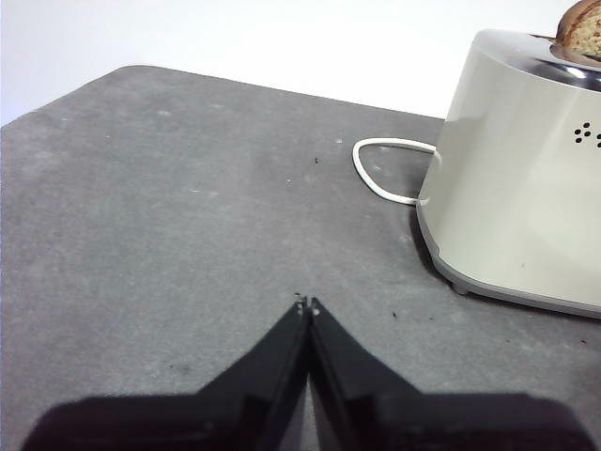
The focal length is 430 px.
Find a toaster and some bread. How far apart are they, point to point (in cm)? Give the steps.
Toaster: pixel (508, 204), depth ≈ 29.1 cm
Bread: pixel (578, 32), depth ≈ 31.7 cm
Gap in the image plane ≈ 14.5 cm
Depth gap = 31.7 - 29.1 = 2.6 cm
Distance = sqrt(gap in the image plane^2 + depth gap^2) = sqrt(14.5^2 + 2.6^2) = 14.7 cm
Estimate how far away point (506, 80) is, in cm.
27.2
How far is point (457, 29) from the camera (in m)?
0.696
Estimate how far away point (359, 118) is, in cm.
69.2
